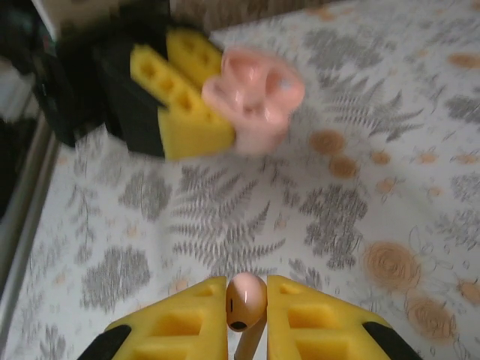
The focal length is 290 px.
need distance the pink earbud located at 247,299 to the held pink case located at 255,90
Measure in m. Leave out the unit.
0.105

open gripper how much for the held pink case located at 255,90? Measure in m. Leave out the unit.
0.046

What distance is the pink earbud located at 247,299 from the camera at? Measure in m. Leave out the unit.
0.081

